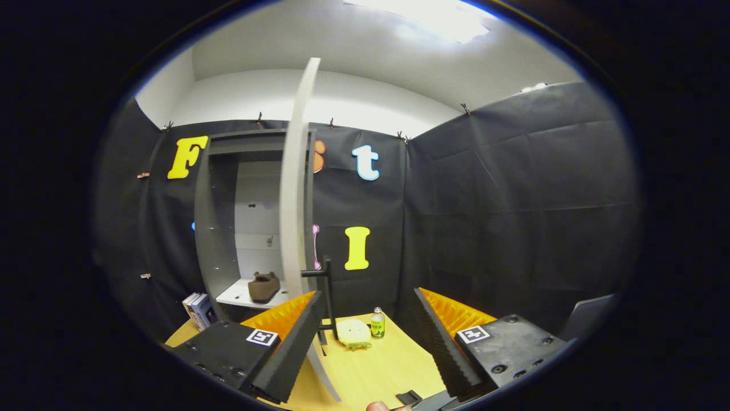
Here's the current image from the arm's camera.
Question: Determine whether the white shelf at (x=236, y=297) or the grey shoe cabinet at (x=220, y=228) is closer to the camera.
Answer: The white shelf.

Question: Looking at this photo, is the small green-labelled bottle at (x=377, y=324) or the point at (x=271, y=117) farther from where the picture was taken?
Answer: The point at (x=271, y=117).

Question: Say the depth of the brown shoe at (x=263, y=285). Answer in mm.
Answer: 498 mm.

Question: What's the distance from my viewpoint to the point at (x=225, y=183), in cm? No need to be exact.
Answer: 56 cm.

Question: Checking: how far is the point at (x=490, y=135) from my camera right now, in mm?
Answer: 619 mm.

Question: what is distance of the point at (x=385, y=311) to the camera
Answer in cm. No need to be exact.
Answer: 105 cm.

